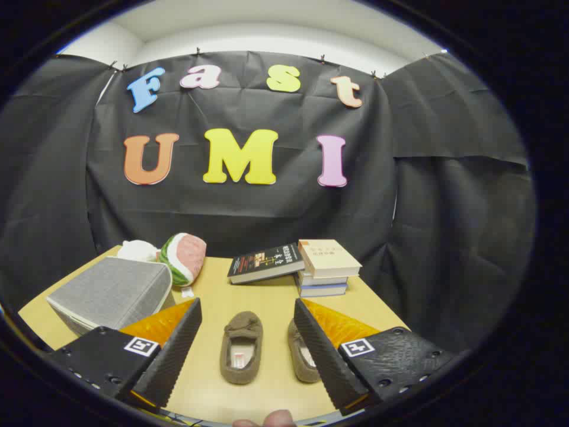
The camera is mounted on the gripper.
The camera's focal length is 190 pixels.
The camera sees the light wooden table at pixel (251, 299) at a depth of 0.51 m.
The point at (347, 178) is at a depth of 0.98 m.
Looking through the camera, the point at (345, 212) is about 1.01 m away.
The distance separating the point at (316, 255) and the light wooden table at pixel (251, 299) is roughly 0.27 m.
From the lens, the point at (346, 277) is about 0.57 m away.
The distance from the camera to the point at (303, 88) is 0.85 m.
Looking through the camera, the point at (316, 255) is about 0.62 m away.
